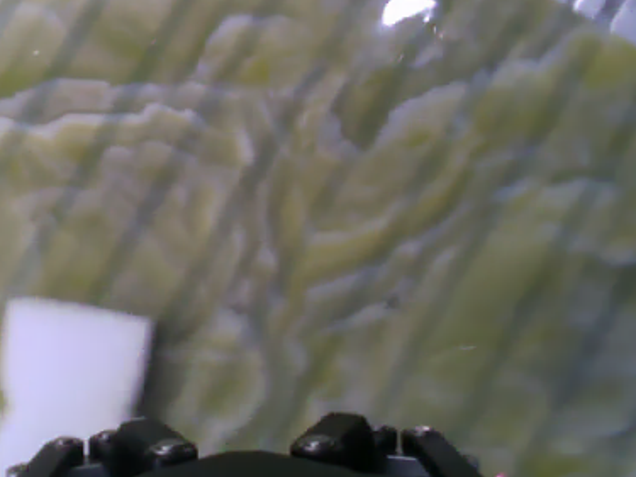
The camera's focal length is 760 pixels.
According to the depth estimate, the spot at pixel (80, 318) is 37 centimeters from the camera.
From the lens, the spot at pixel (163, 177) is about 40 centimeters away.
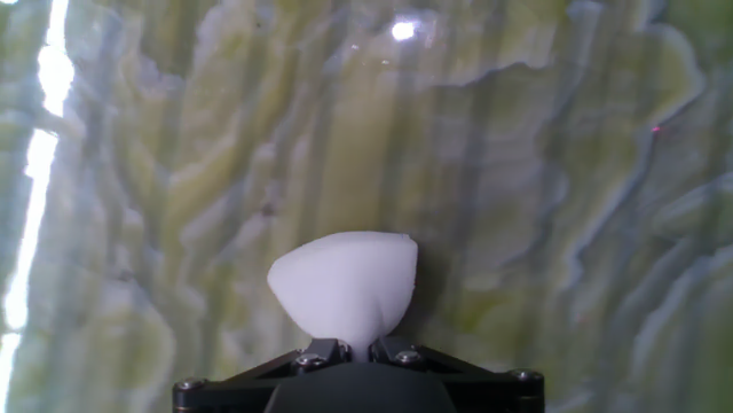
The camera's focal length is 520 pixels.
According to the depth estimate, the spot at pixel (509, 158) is 26 centimeters from the camera.
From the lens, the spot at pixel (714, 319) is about 26 centimeters away.
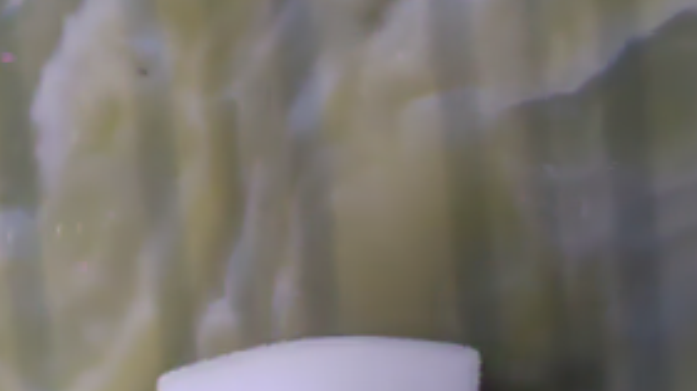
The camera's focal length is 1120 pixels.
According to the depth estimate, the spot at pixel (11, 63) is 30 centimeters from the camera.
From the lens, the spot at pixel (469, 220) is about 28 centimeters away.
